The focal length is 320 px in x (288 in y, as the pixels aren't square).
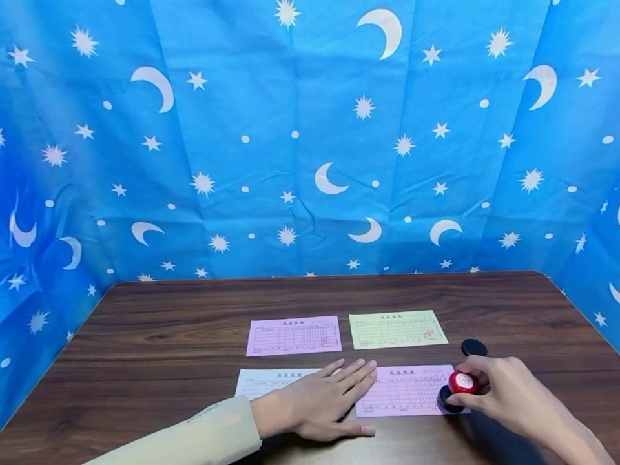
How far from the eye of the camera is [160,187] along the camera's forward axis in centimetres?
61.9

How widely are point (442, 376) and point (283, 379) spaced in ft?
0.86

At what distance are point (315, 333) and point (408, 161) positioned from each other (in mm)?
402

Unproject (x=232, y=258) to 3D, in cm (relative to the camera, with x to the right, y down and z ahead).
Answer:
(-17.1, 6.3, 71.2)

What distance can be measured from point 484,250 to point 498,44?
43.0 cm

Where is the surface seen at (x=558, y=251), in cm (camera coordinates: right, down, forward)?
(53.2, 4.5, 66.6)

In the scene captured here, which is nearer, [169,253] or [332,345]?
[332,345]

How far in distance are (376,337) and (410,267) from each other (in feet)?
0.70

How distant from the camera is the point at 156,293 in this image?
727 millimetres

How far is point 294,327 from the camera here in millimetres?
616

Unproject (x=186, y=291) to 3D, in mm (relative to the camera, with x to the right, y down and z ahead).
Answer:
(-279, 148, 729)

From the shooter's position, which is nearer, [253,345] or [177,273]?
[253,345]

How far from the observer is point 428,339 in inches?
22.74

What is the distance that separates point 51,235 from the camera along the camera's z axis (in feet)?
1.92

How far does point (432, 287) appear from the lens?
2.314ft

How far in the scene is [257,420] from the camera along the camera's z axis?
385mm

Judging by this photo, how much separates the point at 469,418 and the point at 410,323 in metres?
0.19

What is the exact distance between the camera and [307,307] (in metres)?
0.67

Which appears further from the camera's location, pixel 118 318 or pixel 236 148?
pixel 118 318

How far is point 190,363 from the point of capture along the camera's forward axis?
57.0 centimetres

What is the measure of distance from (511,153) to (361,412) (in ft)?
1.81
